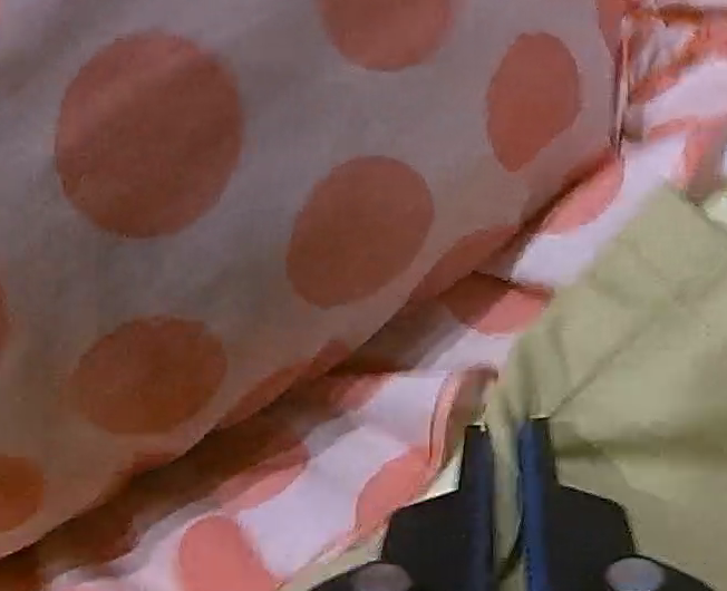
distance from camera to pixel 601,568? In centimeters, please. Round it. The depth of pixel 601,568 is 8 centimeters.
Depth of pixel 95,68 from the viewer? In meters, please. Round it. The camera sees pixel 95,68 at a depth of 0.10 meters.
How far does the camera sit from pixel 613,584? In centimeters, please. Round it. The z-distance from the camera to pixel 613,584 is 7 centimeters.
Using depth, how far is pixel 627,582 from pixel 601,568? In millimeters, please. The distance separating pixel 627,582 and pixel 601,568 is roughly 5 millimeters.
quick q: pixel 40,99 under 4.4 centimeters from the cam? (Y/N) N
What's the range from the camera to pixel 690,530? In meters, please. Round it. Looking through the camera, pixel 690,530 is about 0.09 meters away.
